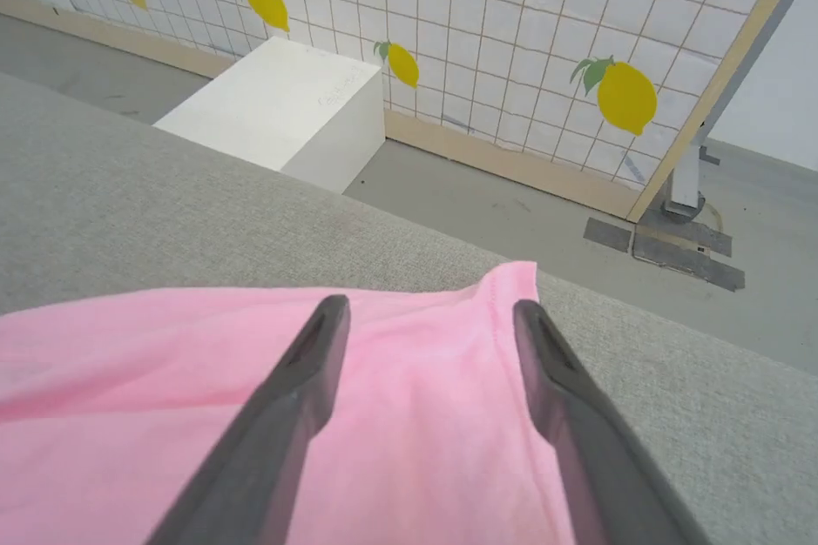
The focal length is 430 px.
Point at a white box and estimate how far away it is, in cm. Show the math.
Position in the image: (284, 106)
Edge pixels: (214, 78), (384, 139)
Apparent span = √((384 - 214)² + (139 - 78)²) = 181 px
True span ≈ 29.4 cm
Distance = focal length × true span / apparent span = 430 × 29.4 / 181 = 69.8 cm
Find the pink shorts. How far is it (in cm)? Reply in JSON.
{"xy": [32, 410], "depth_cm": 15.7}
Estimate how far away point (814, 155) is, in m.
0.666
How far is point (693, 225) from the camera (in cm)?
72.3
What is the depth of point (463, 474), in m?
0.153
